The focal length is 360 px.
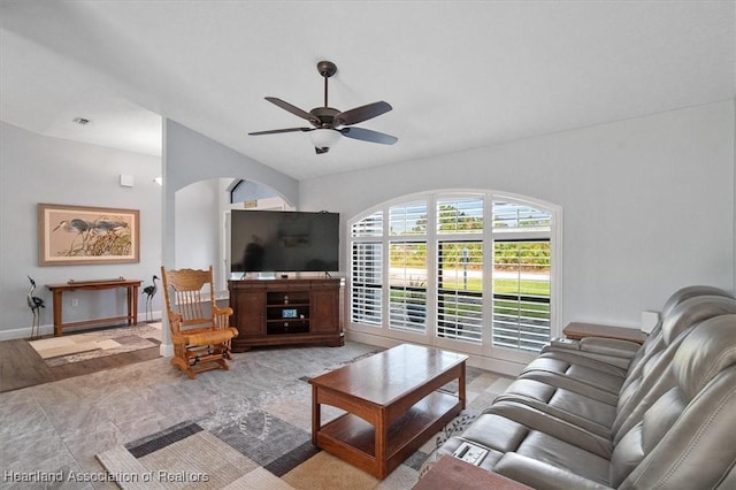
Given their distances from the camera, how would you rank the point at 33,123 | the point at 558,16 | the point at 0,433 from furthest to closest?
the point at 33,123 > the point at 0,433 > the point at 558,16

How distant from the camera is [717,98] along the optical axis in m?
2.84

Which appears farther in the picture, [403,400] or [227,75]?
[227,75]

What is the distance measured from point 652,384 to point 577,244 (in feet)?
6.87

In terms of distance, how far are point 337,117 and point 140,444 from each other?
2.63 m

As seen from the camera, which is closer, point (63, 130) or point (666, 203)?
point (666, 203)

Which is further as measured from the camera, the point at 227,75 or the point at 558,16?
the point at 227,75

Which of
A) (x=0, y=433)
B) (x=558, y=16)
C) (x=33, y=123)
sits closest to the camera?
(x=558, y=16)

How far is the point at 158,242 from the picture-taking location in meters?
6.68

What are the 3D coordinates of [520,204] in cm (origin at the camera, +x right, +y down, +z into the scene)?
(160, -43, 383)

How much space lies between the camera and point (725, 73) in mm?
2537

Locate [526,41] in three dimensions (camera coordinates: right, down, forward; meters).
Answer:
(1.06, -1.36, 2.44)

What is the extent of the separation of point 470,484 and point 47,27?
14.4 ft

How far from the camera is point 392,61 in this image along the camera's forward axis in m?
2.82

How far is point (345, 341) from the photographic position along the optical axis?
529 centimetres

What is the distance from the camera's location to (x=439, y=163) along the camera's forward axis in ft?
14.5

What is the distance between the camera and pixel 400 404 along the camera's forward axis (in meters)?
2.25

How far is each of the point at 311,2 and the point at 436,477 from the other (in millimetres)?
2691

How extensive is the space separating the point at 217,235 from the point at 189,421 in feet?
17.6

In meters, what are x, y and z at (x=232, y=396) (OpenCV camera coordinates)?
(-1.23, 1.37, 3.31)

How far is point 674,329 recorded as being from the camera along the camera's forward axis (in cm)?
184

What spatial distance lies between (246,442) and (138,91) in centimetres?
379

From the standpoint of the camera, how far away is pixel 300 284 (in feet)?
16.1
